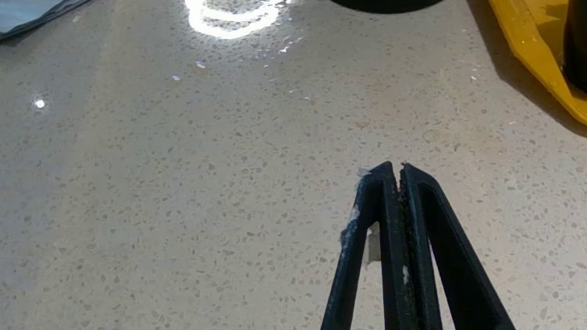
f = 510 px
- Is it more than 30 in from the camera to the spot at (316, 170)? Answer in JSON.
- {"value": false}
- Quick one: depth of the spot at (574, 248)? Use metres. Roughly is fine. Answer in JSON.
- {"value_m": 0.27}
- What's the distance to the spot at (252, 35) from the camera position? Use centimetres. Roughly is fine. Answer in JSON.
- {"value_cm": 43}
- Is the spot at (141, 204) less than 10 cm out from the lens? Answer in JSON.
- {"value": false}
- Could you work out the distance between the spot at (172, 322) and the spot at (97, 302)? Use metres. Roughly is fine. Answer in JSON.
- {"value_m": 0.04}
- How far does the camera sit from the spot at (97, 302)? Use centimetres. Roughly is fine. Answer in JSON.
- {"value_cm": 28}
